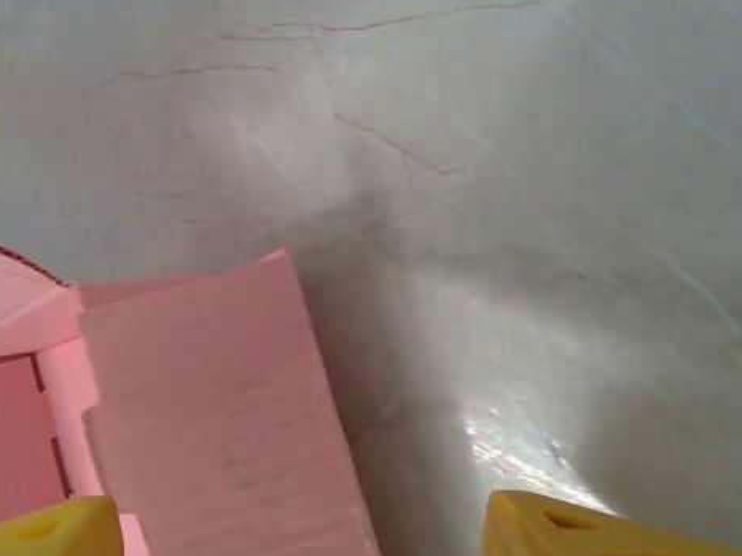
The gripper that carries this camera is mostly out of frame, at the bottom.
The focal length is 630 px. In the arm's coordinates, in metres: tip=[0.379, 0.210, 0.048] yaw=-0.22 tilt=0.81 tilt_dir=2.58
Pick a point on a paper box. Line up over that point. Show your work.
Paper box: at (172, 395)
Going straight down, the gripper lands at: (435, 449)
Offset right in the picture: about -0.029 m
Offset up in the picture: about 0.014 m
Picture right, in the arm's axes = (cos(yaw), sin(yaw)) = (cos(-0.22), sin(-0.22)) = (0.976, -0.218)
Picture up, in the arm's axes = (-sin(yaw), cos(yaw)) = (0.218, 0.976)
Move = offset right * picture right + offset up * picture up = -0.029 * (0.976, -0.218) + 0.014 * (0.218, 0.976) = (-0.025, 0.020) m
Goal = tip + move = (0.379, 0.210) + (-0.025, 0.020) = (0.354, 0.230) m
Length of the move = sqrt((-0.025)^2 + 0.020^2) = 0.032 m
Lined up before moving (within 0.02 m)? 0.032 >= 0.02, so no
